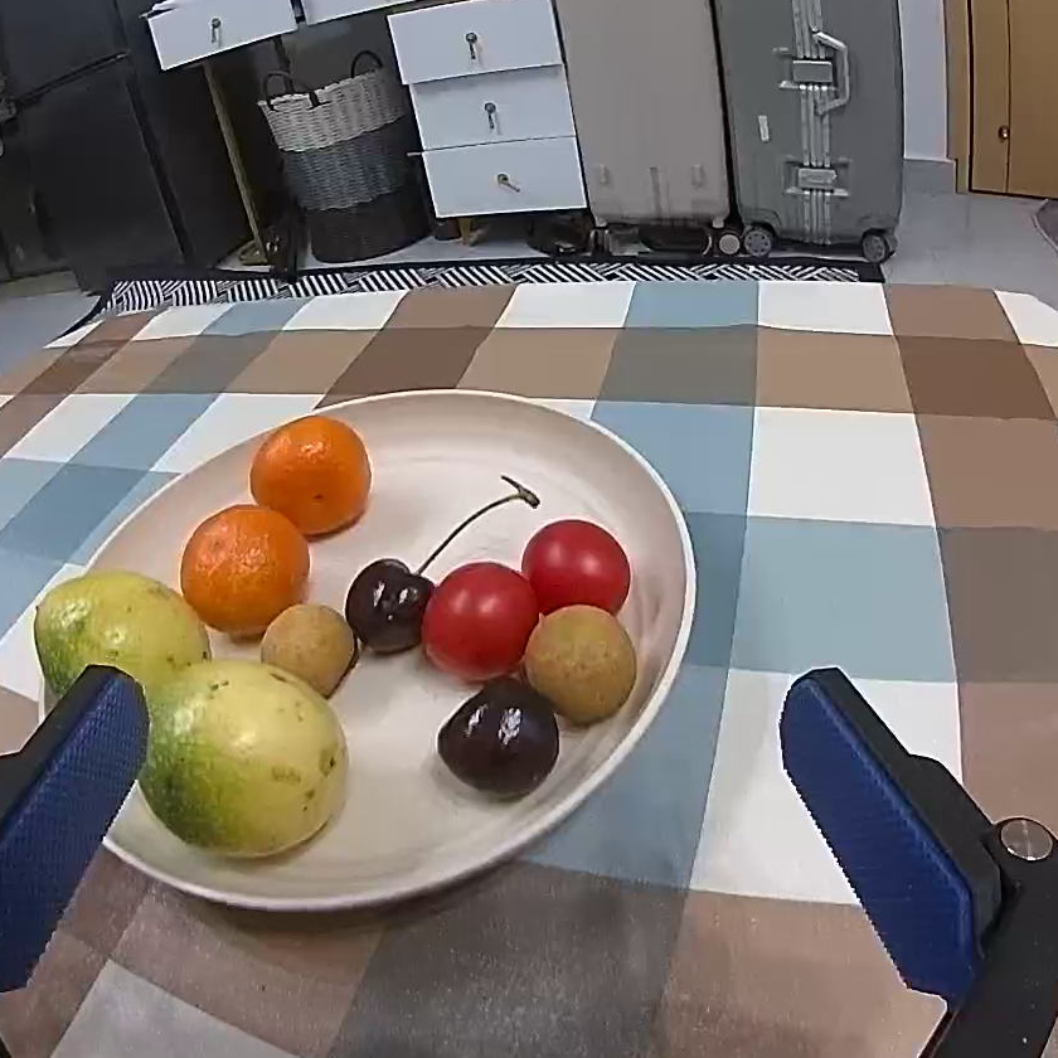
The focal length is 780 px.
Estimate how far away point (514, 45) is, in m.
1.347
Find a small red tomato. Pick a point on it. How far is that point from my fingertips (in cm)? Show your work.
Where the fingertips would meet: pixel (471, 676), depth ~ 12.9 cm
Small red tomato: pixel (571, 559), depth ~ 20.0 cm
Ahead = object depth - fingertip depth = 20.0 - 12.9 = 7.1 cm
Right of the fingertips ~ 2.6 cm
Down from the fingertips ~ -1.1 cm
Distance = sqrt(ahead**2 + right**2 + down**2) = sqrt(7.1**2 + 2.6**2 + (-1.1)**2) = 7.6 cm
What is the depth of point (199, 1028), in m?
0.136
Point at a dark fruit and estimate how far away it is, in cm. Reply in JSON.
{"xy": [501, 742], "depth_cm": 16.4}
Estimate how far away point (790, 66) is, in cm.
116.5
